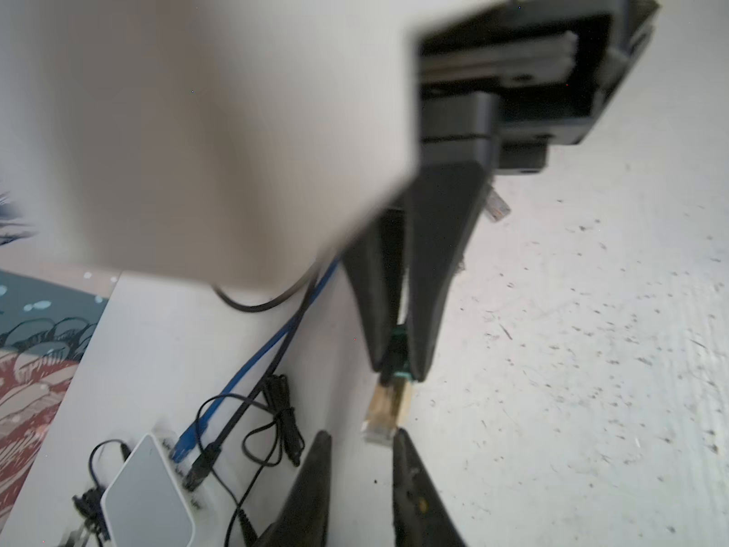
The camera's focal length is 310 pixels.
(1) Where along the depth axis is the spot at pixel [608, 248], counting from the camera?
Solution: 8.1 in
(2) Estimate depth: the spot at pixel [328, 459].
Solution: 3.3 in
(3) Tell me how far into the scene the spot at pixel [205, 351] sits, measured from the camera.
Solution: 12.3 in
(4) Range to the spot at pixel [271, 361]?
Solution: 10.6 in
